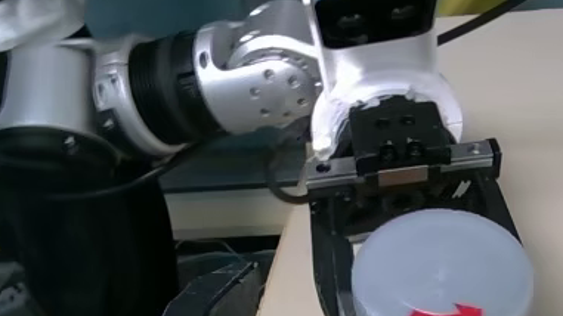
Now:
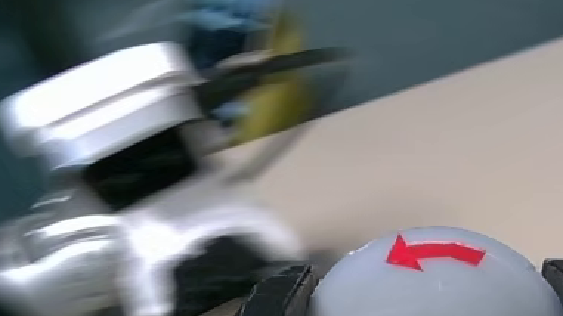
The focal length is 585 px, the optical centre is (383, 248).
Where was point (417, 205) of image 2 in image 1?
out of view
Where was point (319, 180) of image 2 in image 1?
[490, 76]
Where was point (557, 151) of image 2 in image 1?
out of view
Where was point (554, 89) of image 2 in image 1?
out of view
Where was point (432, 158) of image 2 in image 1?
out of view
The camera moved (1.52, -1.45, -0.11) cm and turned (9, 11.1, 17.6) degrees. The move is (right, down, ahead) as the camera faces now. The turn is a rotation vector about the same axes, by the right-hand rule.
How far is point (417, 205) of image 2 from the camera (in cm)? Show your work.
Match in image 1: out of view, so can't triangulate
Estimated depth ≈ 49.2 cm
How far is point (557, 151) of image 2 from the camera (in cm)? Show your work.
Match in image 1: out of view, so can't triangulate
Estimated depth ≈ 50.8 cm
